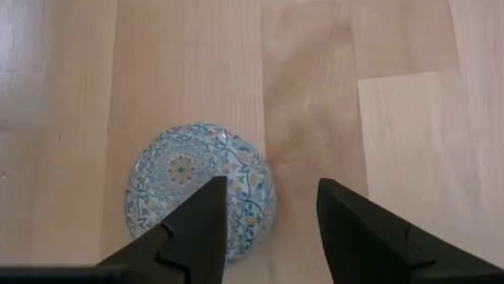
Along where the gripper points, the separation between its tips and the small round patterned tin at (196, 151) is 4 centimeters.
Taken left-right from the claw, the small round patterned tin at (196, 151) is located 3 centimeters to the left.
